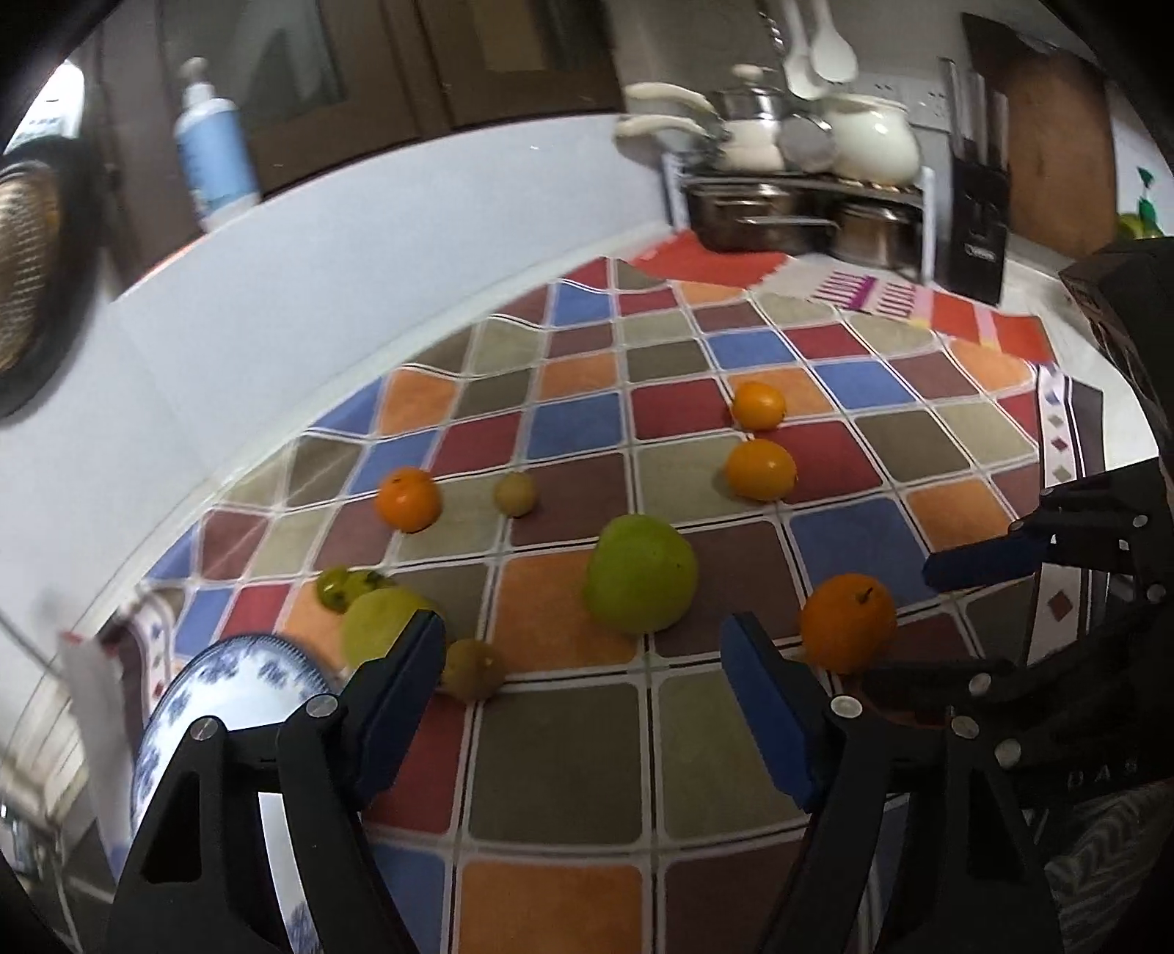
If this photo were mirrored side-to-side, on which side of centre would the yellow-green fruit seen at (376,617) be: right or left?
Answer: right
Which direction, left or right, should a viewer glance to move from the yellow-green fruit seen at (376,617) over to the big green fruit seen at (642,571) in this picture?
Answer: right
